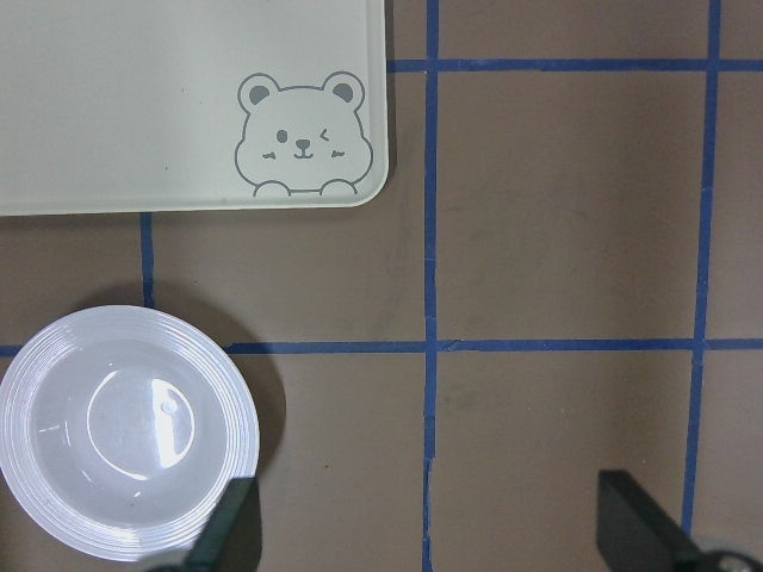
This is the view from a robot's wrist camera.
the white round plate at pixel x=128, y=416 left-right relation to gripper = Left.
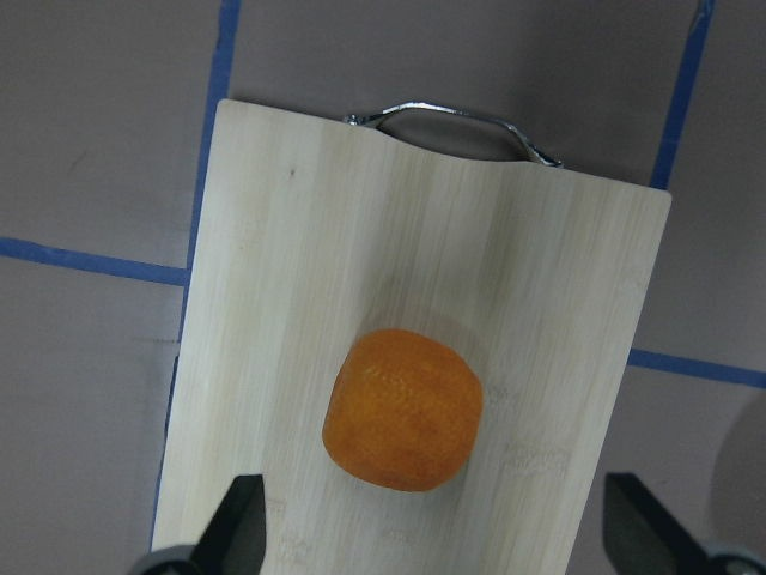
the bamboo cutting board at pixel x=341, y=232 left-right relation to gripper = Left.
